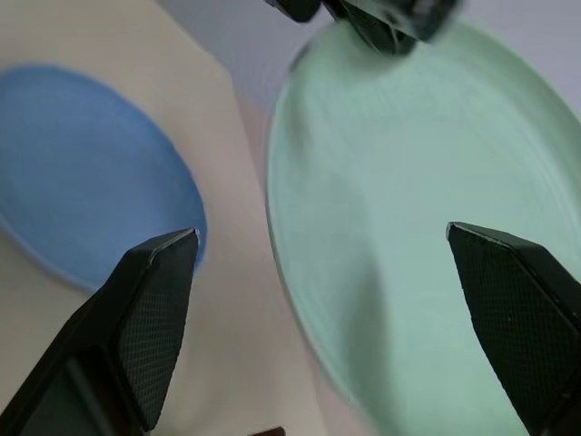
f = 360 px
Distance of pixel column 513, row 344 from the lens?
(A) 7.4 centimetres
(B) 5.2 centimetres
A
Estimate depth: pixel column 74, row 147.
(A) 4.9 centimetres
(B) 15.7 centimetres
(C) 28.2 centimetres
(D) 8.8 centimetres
C
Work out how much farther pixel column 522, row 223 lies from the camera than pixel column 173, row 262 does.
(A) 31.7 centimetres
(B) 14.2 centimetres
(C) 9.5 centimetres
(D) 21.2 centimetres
C
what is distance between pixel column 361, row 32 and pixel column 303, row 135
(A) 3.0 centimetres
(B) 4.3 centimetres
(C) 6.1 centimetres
C
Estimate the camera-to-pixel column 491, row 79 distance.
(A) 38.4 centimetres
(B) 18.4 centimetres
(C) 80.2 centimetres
B
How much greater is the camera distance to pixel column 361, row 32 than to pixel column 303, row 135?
2.1 centimetres.
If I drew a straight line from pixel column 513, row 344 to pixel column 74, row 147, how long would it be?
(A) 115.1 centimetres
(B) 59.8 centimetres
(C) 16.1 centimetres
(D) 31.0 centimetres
D
